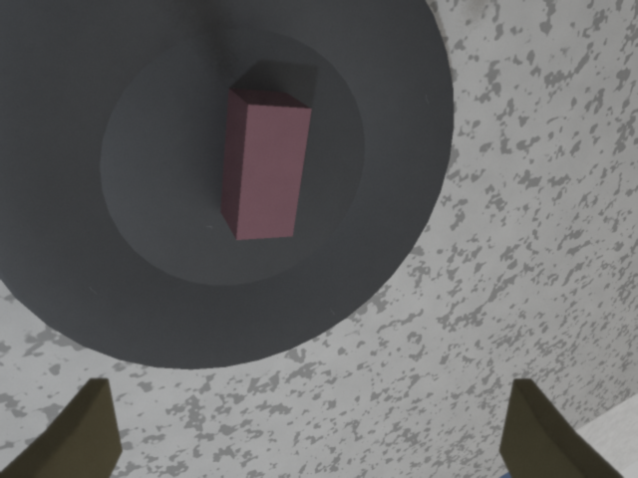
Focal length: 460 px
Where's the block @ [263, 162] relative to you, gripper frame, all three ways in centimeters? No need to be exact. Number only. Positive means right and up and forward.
(-2, +3, +14)
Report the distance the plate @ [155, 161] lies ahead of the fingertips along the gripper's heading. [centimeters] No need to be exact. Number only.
15
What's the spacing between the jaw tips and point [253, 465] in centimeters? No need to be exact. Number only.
34
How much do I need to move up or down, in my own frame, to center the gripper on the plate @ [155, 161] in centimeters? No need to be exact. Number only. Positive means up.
+3
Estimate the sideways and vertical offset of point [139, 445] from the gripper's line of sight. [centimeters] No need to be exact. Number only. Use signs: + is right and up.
(-13, -18)
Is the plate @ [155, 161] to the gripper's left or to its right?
left
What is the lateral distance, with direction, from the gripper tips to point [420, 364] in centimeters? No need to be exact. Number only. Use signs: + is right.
+10
